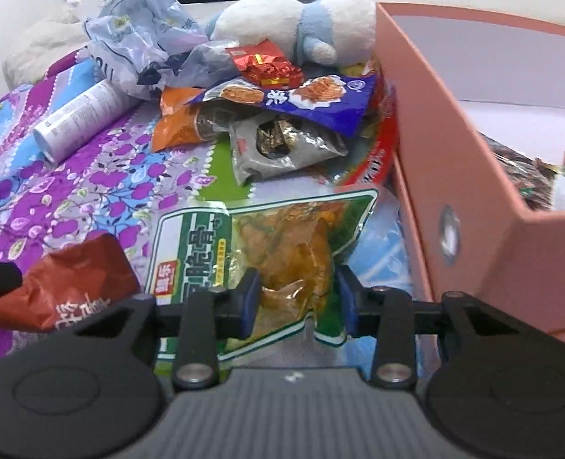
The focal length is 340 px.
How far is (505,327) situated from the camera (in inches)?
2.72

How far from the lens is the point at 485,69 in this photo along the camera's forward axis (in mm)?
303

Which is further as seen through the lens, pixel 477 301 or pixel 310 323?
pixel 310 323

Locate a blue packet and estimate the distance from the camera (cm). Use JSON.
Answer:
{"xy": [309, 98], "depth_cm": 28.1}

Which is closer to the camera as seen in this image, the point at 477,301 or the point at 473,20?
the point at 477,301

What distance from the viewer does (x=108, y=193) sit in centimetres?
28.8

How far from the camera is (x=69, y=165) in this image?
1.075 ft

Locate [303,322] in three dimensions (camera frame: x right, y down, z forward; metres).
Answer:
(0.008, 0.037, 0.134)

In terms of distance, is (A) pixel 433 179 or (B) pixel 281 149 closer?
(A) pixel 433 179

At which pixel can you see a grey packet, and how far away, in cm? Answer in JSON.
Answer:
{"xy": [281, 144], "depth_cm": 27.5}

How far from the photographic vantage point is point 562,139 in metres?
0.28

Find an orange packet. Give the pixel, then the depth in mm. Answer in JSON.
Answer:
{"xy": [180, 121], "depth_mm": 326}

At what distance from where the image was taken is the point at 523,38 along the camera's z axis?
26.4cm

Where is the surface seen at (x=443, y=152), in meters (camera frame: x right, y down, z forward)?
(0.072, -0.033, 0.137)

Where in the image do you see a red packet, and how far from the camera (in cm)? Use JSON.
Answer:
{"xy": [268, 65], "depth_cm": 31.1}

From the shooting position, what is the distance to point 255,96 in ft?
0.96

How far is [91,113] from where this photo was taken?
35.9 cm

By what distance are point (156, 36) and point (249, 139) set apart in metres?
0.27

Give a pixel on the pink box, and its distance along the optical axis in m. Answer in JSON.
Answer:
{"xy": [509, 203], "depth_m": 0.079}

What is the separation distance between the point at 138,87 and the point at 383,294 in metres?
0.37

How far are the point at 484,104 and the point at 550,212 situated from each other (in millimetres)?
338

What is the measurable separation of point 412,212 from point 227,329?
0.15 metres
